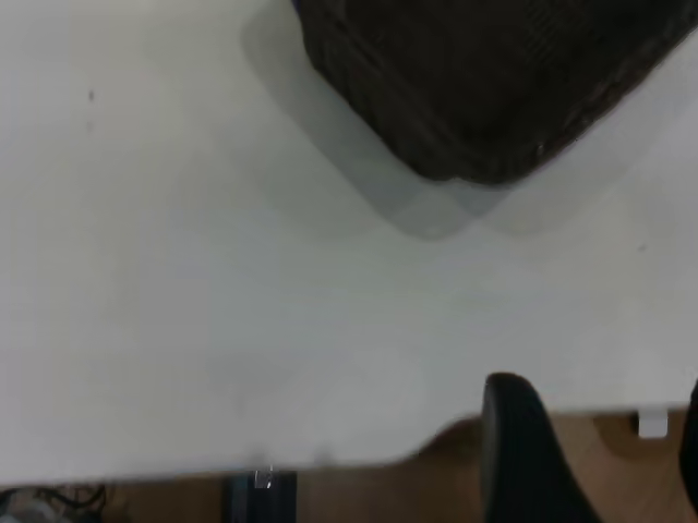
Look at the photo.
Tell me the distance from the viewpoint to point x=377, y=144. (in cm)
45 cm

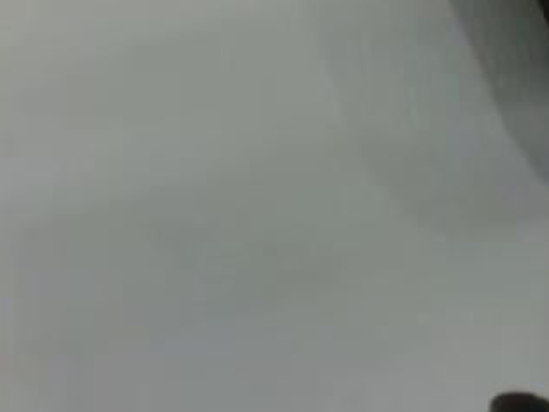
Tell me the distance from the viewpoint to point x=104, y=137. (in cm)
49 cm

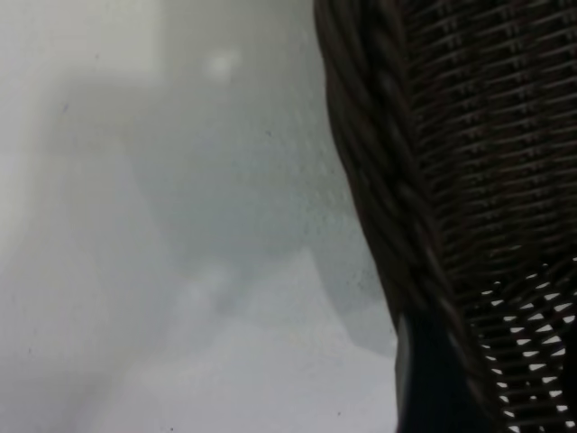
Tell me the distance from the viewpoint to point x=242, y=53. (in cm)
20 cm

